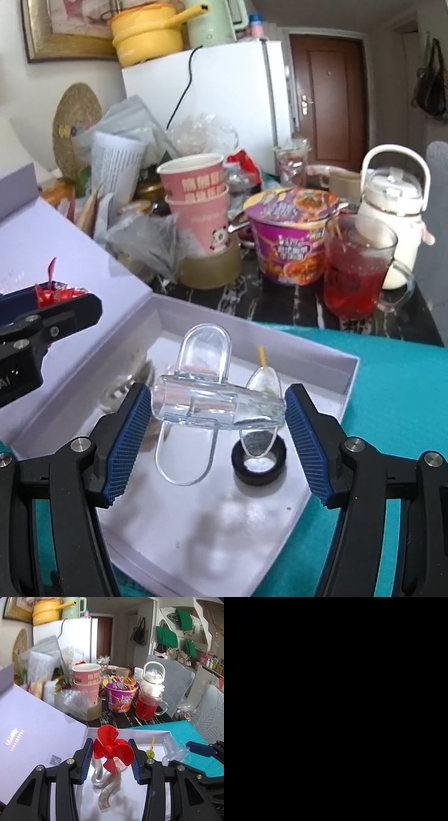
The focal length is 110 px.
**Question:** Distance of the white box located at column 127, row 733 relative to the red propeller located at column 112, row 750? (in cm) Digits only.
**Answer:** 16.3

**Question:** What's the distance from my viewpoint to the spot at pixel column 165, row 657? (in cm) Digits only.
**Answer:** 150.1

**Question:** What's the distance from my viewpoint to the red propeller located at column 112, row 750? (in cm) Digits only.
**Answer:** 9.6

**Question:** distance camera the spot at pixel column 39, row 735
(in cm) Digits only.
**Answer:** 15.0

